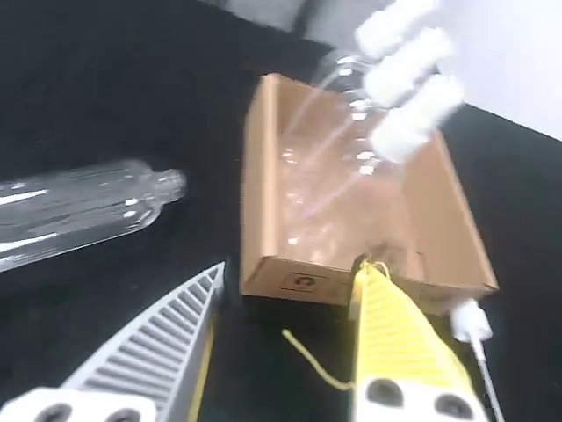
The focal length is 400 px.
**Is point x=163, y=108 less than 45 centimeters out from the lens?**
yes

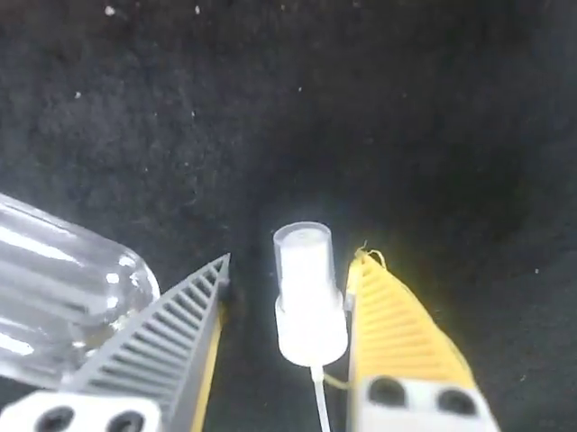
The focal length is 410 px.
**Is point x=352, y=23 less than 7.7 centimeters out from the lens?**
no

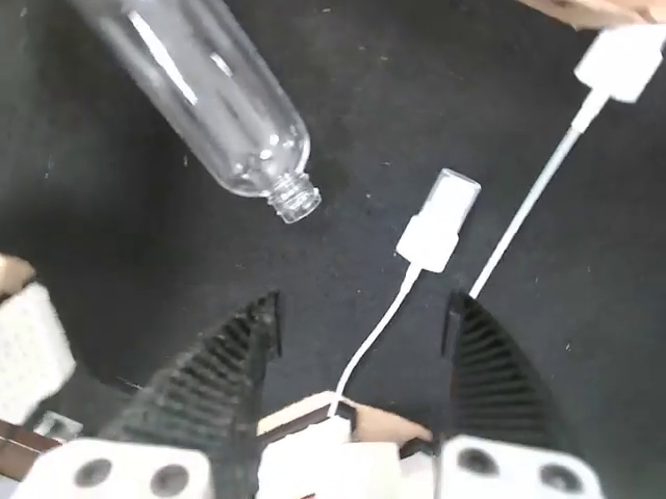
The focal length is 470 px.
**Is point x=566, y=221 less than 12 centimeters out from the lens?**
no

